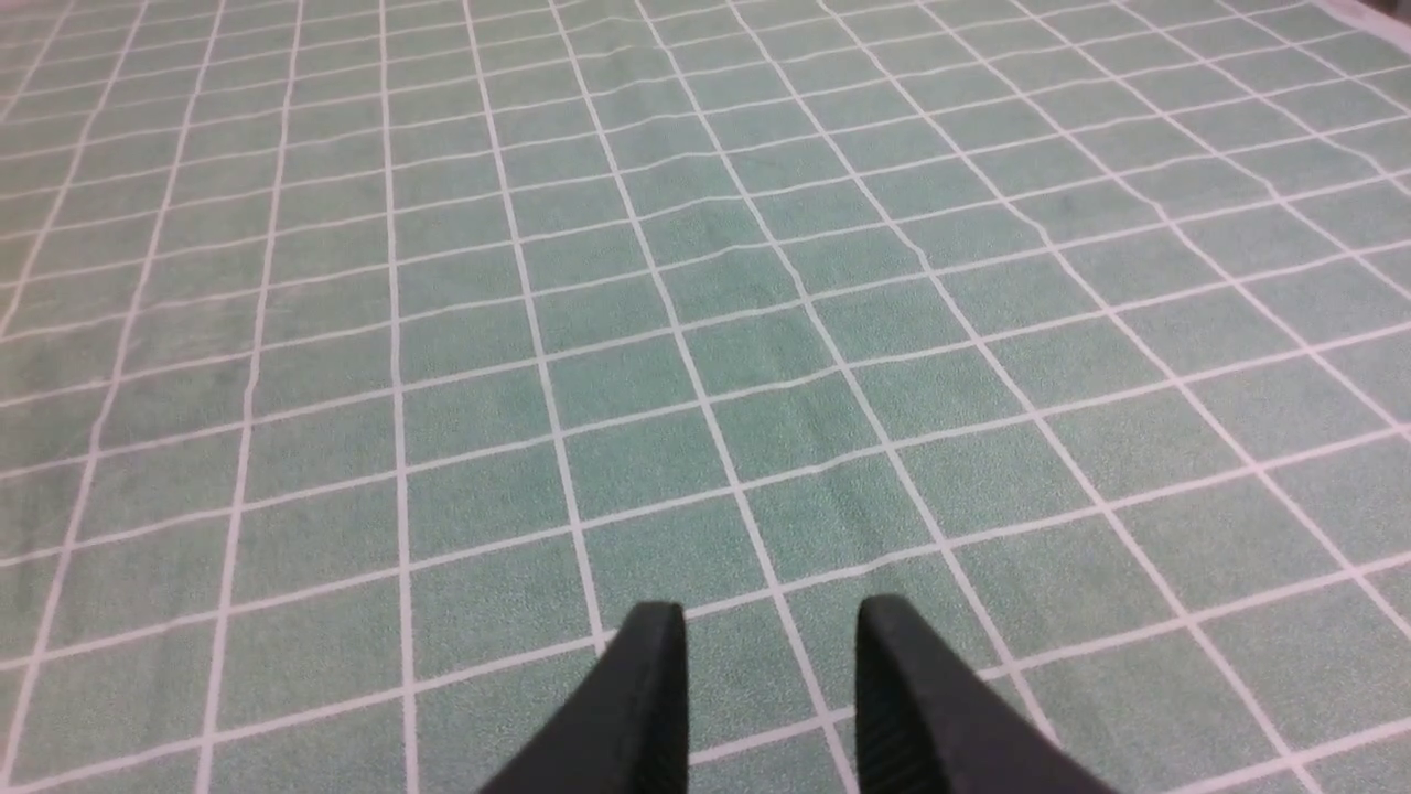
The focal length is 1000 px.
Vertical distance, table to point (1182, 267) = 0 inches
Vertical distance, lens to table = 9 inches
